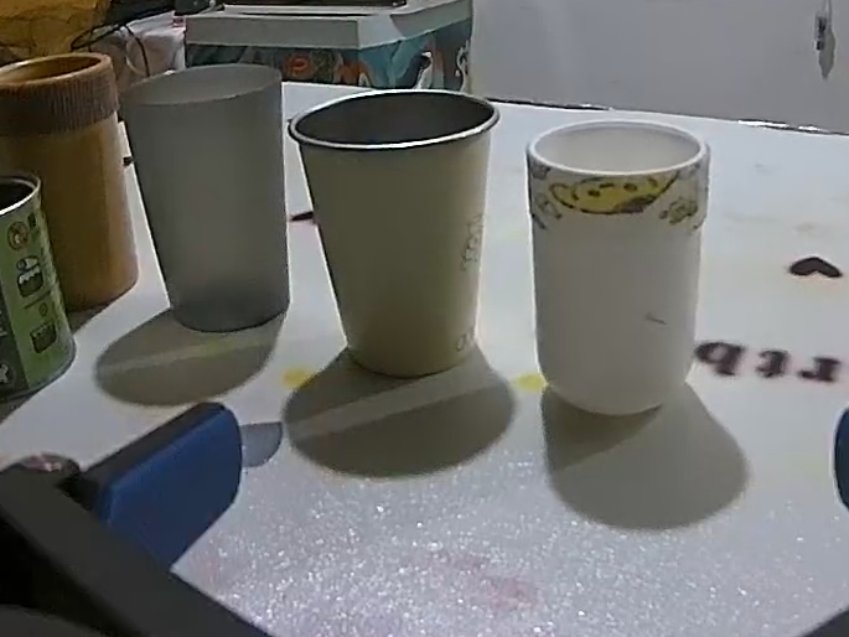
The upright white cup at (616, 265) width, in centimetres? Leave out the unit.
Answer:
6
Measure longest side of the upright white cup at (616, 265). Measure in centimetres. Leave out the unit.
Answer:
11
